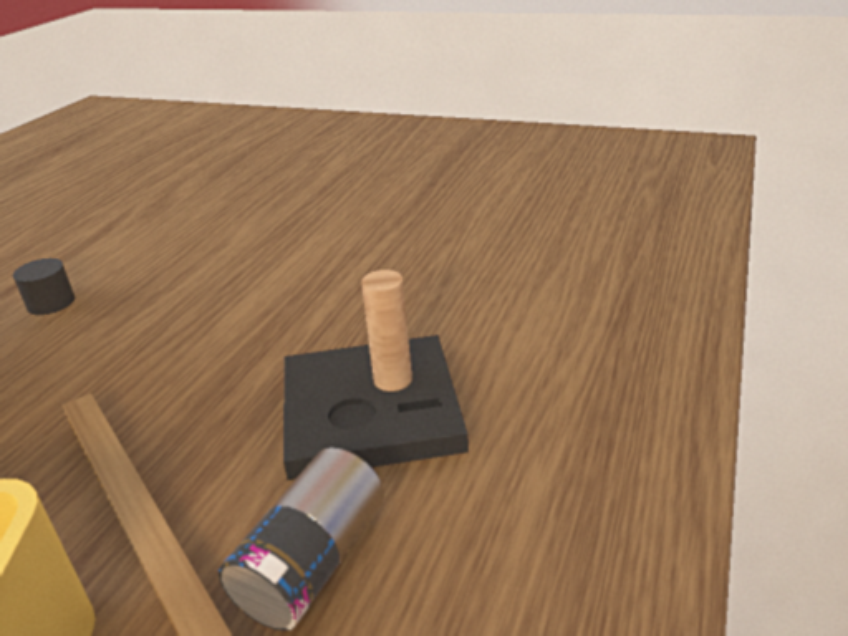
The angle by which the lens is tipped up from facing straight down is 57°.
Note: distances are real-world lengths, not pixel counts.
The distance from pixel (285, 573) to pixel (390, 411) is 11 centimeters.
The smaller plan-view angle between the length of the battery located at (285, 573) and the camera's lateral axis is 63°.
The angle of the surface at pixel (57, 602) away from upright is 0°.
